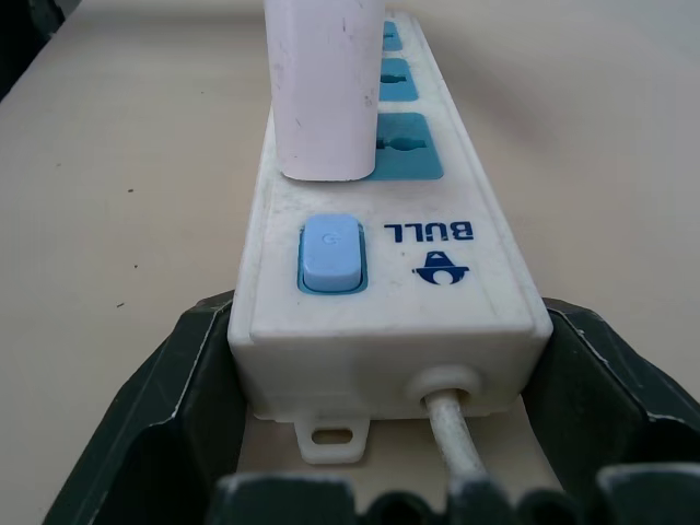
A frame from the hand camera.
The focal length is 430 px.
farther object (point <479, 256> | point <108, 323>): Point <108, 323>
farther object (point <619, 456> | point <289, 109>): Point <289, 109>
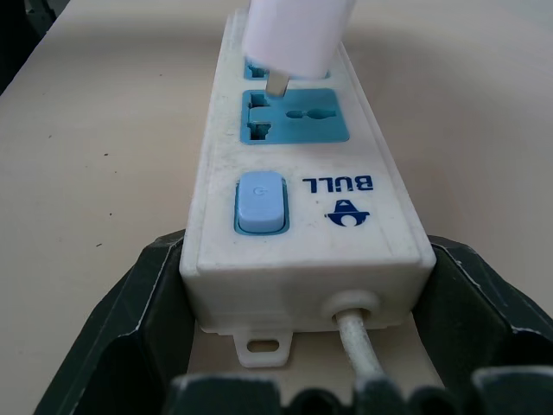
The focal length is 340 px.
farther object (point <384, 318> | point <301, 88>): Point <301, 88>
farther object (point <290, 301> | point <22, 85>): Point <22, 85>
